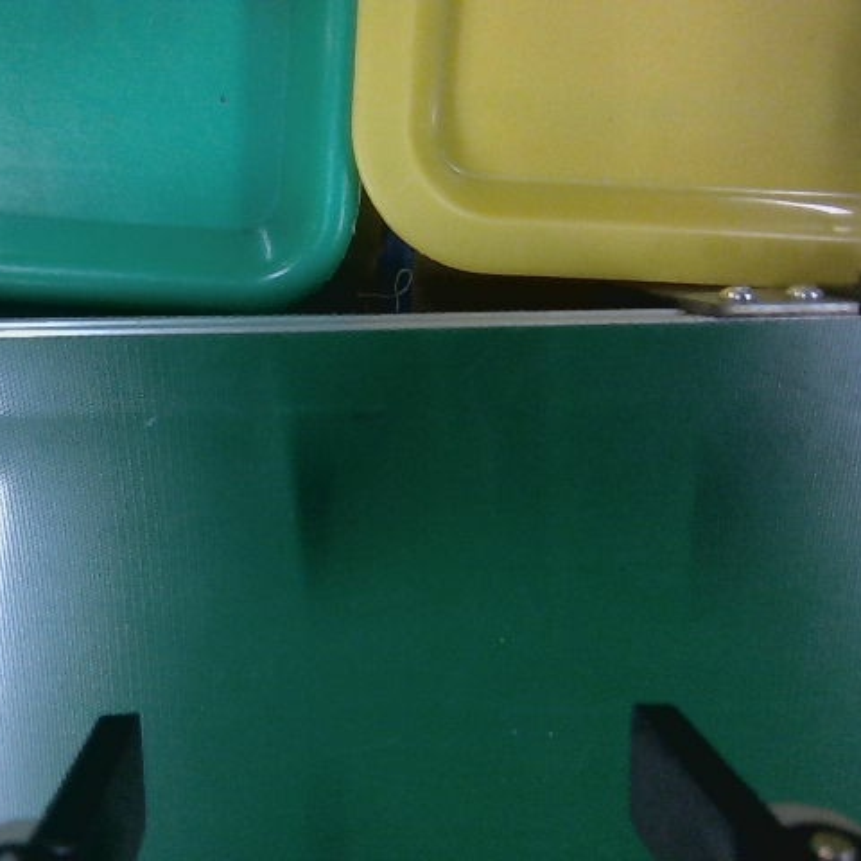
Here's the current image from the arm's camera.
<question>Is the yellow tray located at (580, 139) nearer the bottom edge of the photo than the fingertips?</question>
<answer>no</answer>
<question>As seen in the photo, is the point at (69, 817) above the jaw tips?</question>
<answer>no</answer>
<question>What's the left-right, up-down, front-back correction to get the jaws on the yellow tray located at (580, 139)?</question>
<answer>2.4 in right, then 5.1 in up, then 3.4 in forward</answer>
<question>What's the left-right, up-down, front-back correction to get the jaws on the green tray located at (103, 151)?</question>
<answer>2.9 in left, then 5.0 in up, then 3.4 in forward</answer>
